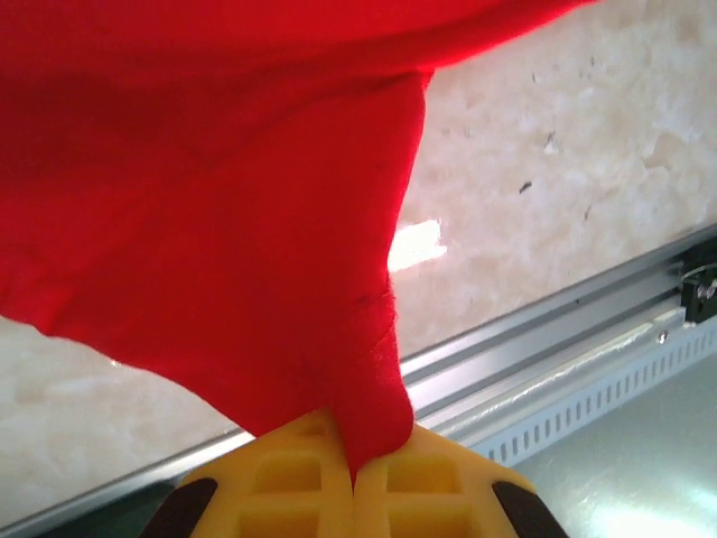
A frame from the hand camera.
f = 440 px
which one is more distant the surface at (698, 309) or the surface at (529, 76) The surface at (698, 309)
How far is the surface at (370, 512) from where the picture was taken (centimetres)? 6 cm
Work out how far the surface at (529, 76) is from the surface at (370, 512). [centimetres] 26 cm
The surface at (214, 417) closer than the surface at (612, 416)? Yes
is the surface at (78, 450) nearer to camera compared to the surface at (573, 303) Yes
